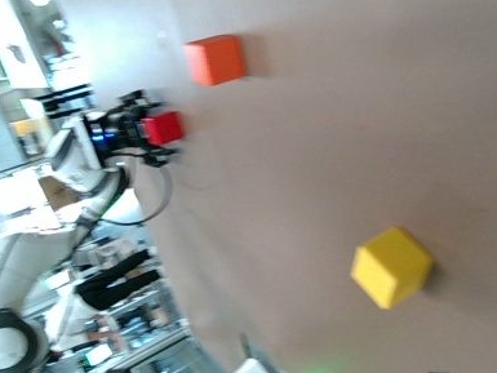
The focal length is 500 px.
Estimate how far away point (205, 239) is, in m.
1.06
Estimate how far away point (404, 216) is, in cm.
47.5
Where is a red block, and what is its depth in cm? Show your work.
Pixel: (216, 57)
Endpoints: (190, 66), (243, 54)
Size in the image = √((243 - 190)² + (66 - 54)²) = 54 px
Physical size ≈ 6.6 cm
Depth = focal length × physical size / size in the image = 500 × 6.6 / 54 = 61.1 cm
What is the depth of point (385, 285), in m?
0.46
